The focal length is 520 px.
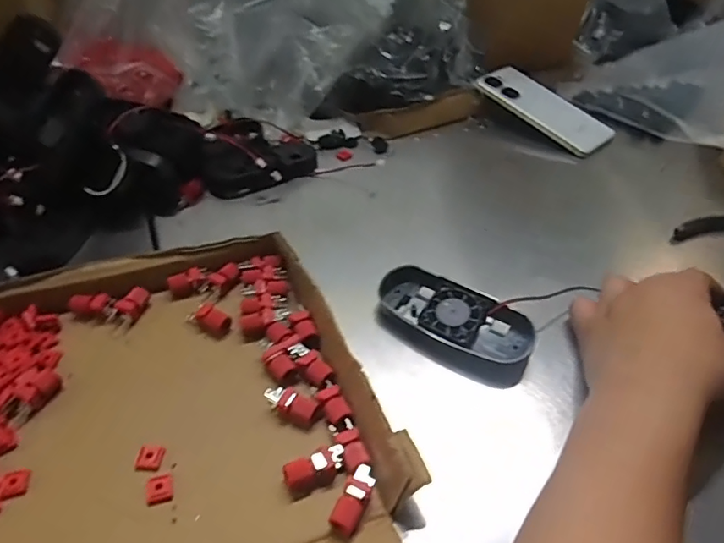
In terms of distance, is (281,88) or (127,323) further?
(281,88)

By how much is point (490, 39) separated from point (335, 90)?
33.7 centimetres

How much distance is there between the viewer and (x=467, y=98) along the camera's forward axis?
633 mm

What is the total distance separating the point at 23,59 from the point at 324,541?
539 millimetres

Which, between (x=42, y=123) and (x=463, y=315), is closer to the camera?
(x=463, y=315)

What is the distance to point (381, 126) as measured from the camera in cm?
60.1

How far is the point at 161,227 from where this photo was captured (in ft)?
1.557

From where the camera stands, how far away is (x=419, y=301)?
398 millimetres

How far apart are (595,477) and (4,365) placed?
1.165 ft

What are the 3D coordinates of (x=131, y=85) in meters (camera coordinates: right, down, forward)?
(-0.237, -0.192, 0.537)

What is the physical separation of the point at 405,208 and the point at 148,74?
1.006 ft

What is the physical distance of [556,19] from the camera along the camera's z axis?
2.454 feet

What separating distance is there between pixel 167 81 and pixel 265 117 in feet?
0.376

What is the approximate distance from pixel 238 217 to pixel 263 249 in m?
0.106

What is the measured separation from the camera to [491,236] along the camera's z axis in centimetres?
51.9

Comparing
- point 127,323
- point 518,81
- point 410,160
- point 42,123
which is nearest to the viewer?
point 127,323

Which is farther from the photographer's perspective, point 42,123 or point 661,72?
point 661,72

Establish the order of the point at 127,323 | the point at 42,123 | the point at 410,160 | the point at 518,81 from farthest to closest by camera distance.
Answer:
the point at 518,81
the point at 410,160
the point at 42,123
the point at 127,323

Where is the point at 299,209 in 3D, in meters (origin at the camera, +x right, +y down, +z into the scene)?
(-0.061, -0.061, 0.510)

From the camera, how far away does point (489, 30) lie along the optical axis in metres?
0.798

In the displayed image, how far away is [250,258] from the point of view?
16.12 inches

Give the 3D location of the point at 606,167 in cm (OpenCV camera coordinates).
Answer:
(27.0, -11.5, 57.7)

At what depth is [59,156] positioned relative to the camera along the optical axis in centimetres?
44.8
